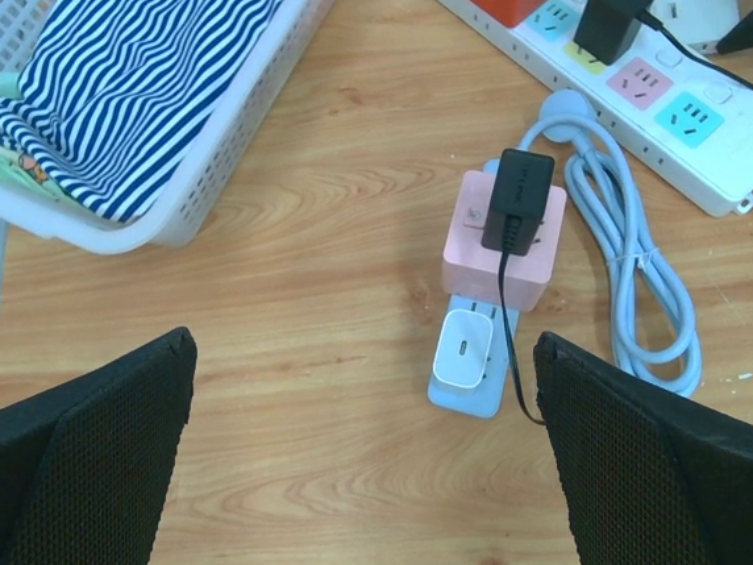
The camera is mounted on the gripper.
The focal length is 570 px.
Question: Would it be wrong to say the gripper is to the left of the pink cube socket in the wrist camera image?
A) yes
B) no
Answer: B) no

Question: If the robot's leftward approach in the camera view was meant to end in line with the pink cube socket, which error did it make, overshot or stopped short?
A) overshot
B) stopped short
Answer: A) overshot

